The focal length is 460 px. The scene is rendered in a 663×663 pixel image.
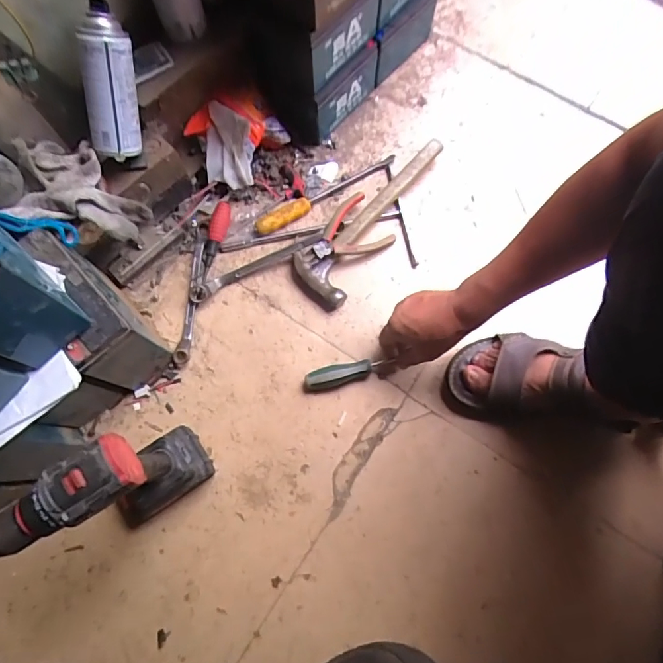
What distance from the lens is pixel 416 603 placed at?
59.7 centimetres

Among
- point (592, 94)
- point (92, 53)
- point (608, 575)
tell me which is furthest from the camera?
point (592, 94)

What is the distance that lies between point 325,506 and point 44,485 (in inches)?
13.66

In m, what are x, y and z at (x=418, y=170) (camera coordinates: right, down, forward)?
(0.142, -0.262, 0.754)

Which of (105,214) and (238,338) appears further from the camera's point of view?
(238,338)

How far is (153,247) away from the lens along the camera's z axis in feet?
2.357

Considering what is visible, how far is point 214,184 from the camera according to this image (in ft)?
2.393

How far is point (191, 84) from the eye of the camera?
0.675m

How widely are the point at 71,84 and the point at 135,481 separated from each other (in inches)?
19.89

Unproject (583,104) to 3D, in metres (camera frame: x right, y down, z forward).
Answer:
(0.451, -0.407, 0.830)

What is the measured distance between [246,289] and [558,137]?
61.1cm

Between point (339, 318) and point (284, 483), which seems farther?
point (339, 318)

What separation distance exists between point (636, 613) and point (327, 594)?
39.1 centimetres

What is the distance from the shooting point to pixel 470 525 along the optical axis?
2.045 feet

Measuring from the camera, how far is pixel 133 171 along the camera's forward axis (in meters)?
0.634

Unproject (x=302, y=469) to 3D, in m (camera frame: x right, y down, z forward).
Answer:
(-0.040, 0.192, 0.644)

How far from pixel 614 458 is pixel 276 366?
1.599 ft

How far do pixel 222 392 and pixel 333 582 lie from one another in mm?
298

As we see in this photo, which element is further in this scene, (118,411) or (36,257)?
(118,411)

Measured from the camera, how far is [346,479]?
0.641m

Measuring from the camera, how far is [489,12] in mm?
918

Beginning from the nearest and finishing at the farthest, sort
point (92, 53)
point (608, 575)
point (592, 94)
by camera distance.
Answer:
1. point (92, 53)
2. point (608, 575)
3. point (592, 94)

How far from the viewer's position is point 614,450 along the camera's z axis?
63.6cm
